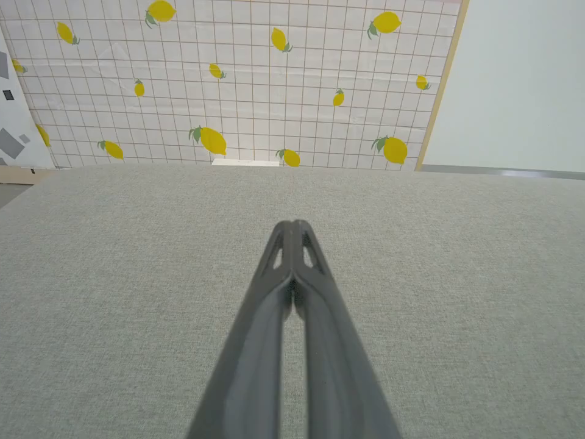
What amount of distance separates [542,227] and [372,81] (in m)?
0.646

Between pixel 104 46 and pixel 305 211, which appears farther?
pixel 104 46

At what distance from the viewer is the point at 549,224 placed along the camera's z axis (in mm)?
363

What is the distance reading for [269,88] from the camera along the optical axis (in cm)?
86.3

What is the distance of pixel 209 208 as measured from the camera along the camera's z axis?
36.0 cm

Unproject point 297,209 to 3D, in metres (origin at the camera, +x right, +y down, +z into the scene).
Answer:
(0.005, -0.013, 0.364)

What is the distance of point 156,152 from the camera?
0.983 metres

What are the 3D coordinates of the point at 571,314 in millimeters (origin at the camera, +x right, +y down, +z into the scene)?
(238, 81, 255)

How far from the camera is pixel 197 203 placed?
0.369 metres

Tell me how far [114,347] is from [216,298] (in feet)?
0.267

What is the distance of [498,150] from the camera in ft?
3.800

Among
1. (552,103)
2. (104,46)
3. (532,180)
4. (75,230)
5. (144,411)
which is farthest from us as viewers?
(552,103)

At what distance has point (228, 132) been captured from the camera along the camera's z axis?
94.2 cm

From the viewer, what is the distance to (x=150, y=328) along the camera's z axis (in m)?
0.229

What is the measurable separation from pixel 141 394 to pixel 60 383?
0.187 feet

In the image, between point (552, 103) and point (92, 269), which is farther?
point (552, 103)

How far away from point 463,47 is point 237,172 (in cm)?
93.9

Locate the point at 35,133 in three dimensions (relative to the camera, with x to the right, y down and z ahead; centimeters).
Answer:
(-85.9, -28.6, 93.7)

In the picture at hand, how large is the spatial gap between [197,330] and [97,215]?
0.219 m

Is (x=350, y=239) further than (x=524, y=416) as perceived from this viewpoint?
Yes

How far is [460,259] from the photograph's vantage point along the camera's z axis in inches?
11.90

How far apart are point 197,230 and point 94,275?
0.343 feet

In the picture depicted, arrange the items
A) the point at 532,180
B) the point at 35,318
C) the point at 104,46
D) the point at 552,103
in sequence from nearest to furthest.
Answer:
1. the point at 35,318
2. the point at 532,180
3. the point at 104,46
4. the point at 552,103
